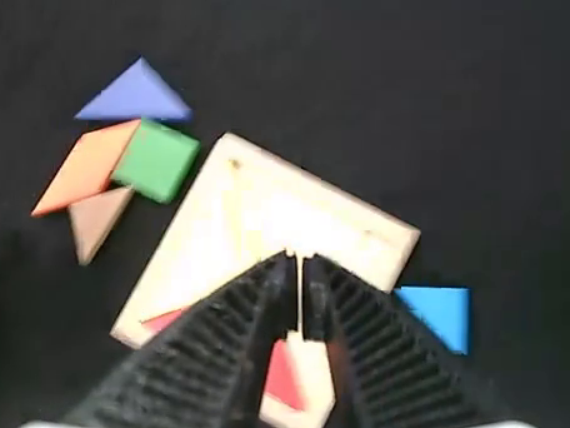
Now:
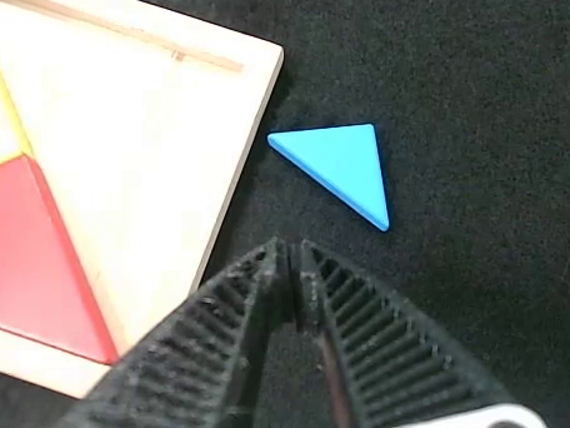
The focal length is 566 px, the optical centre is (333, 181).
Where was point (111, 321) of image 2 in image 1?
[304, 385]
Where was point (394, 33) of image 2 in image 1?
[489, 227]
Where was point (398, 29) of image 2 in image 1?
[492, 224]
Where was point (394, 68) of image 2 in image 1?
[485, 251]
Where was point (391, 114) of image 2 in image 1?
[479, 282]
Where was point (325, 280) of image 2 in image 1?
on the gripper
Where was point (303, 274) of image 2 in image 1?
on the gripper
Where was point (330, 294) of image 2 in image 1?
on the gripper
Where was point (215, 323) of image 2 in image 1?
on the gripper
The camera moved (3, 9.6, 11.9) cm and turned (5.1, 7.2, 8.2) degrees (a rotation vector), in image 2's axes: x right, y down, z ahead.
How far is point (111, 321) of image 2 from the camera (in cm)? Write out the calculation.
Match in image 1: (304, 385)
Lens distortion: small
With the camera's turn undone = (304, 385) rotated by (-5.1, -7.2, -8.2) degrees = (264, 454)
Shift in x = 264 - 111 = 153 px
Pixels from centre = 264 - 333 = -69 px
Depth = (focal length × move right - pixels from centre × move ahead) / shift = (566 × 3 - (-69) × 11.9) / 153 = (1698 - (-821.1)) / 153 = 2519.1 / 153 = 16.5 cm
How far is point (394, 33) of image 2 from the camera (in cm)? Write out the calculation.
Match in image 1: (489, 227)
Lens distortion: small
With the camera's turn undone = (489, 227) rotated by (-5.1, -7.2, -8.2) degrees = (424, 259)
Shift in y = 259 - 33 = 226 px
Pixels from centre = 259 - 181 = 78 px
Depth = (focal length × move down - pixels from centre × move ahead) / shift = (566 × 9.6 - 78 × 11.9) / 226 = (5433.6 - 928.2) / 226 = 4505.4 / 226 = 19.9 cm
